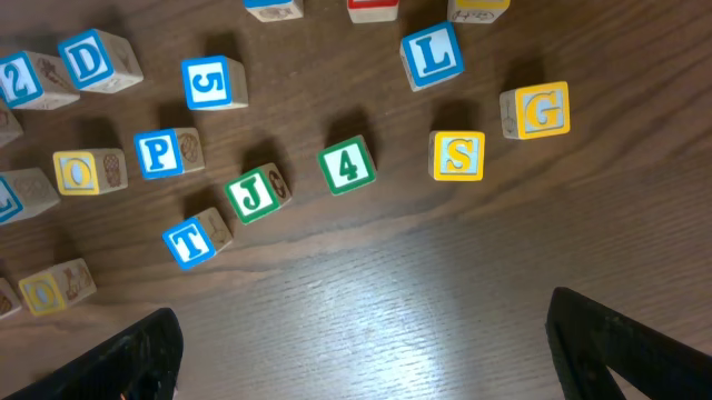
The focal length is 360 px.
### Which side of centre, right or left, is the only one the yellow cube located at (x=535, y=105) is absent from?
left

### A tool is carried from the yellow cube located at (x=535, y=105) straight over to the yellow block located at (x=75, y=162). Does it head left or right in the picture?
left

